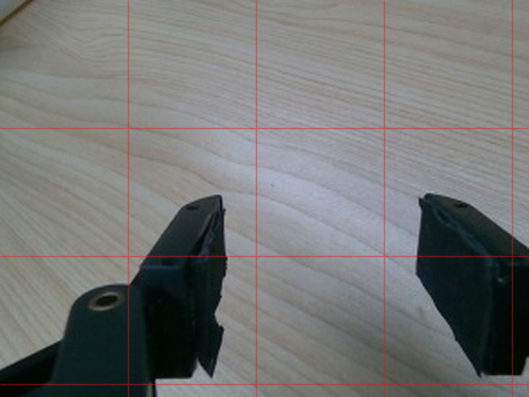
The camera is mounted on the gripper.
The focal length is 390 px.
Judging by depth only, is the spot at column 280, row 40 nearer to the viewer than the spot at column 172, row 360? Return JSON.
{"answer": false}
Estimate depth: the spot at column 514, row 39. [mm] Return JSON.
{"answer_mm": 172}
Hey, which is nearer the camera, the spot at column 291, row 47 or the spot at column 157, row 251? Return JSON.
{"answer": "spot at column 157, row 251"}
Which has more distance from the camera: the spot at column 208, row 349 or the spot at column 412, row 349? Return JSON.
{"answer": "spot at column 412, row 349"}
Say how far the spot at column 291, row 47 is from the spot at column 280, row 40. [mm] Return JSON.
{"answer_mm": 10}
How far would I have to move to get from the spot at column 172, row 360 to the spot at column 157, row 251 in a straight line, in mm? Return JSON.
{"answer_mm": 20}
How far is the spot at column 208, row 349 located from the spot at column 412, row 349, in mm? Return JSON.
{"answer_mm": 74}
